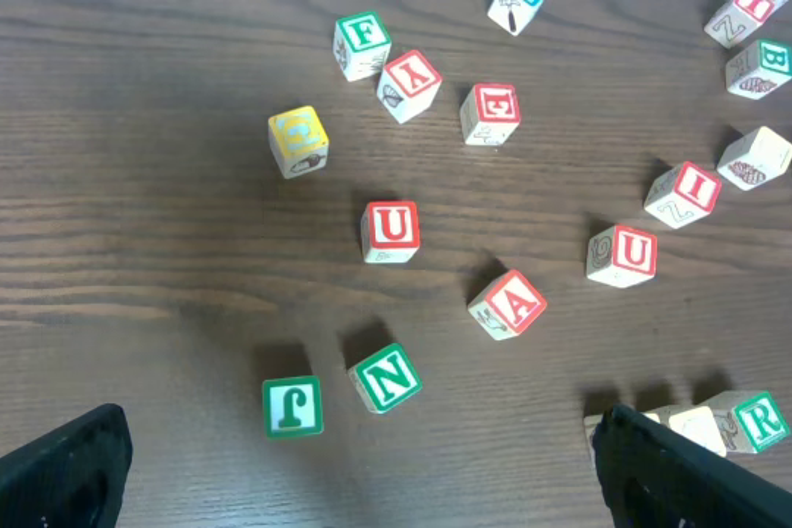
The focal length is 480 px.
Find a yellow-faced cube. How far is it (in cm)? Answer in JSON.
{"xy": [298, 132], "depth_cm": 29.6}
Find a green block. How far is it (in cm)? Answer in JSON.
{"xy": [291, 393], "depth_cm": 25.3}
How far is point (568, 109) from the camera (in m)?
0.369
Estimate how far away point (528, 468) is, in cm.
28.9
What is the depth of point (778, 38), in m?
0.424
